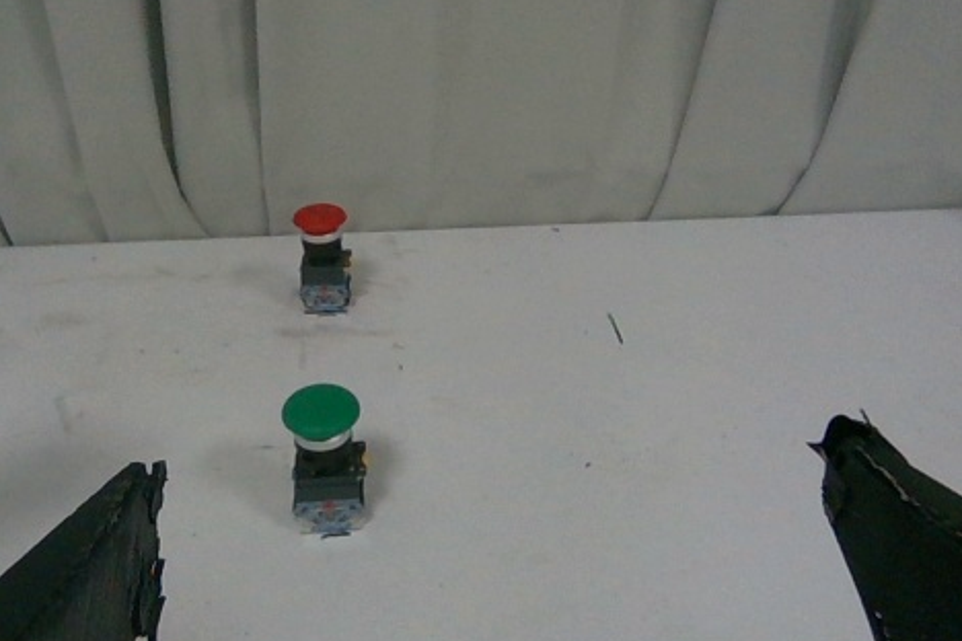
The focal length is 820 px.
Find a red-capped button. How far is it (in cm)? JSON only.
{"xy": [317, 220], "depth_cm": 58.2}
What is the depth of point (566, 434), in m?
0.489
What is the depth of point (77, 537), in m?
0.083
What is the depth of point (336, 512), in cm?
41.7
